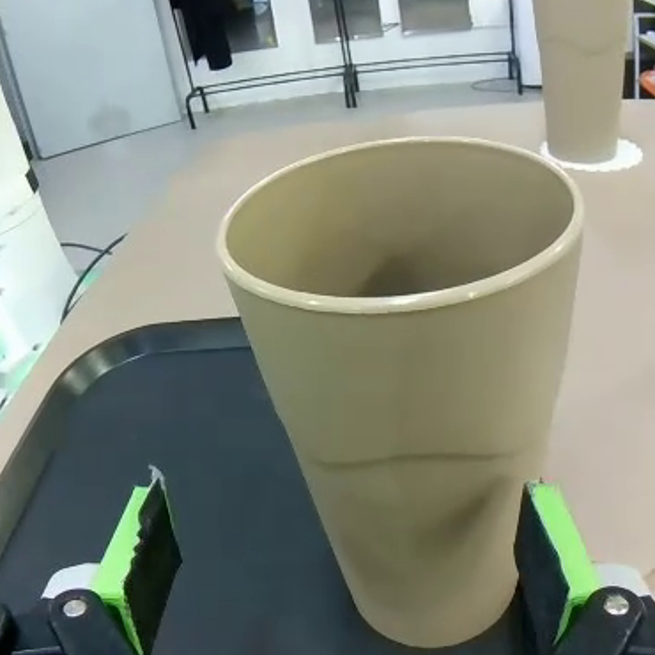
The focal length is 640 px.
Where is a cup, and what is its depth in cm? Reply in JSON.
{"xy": [399, 271], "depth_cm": 19.5}
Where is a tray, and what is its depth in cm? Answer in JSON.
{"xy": [262, 625], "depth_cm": 22.7}
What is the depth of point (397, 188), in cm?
18.0
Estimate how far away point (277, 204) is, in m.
0.169
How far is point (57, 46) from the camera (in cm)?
354.2
